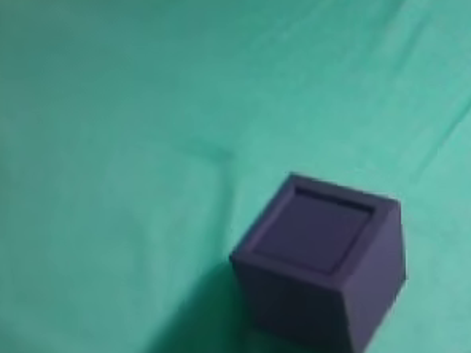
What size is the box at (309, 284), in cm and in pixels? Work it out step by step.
Real size ≈ 10.6 cm
Edge pixels: (287, 338), (351, 189)
Size in the image = √((351 − 287)² + (338 − 189)²) = 162 px
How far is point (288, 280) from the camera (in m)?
0.462
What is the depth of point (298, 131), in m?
0.675
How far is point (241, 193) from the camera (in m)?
0.631
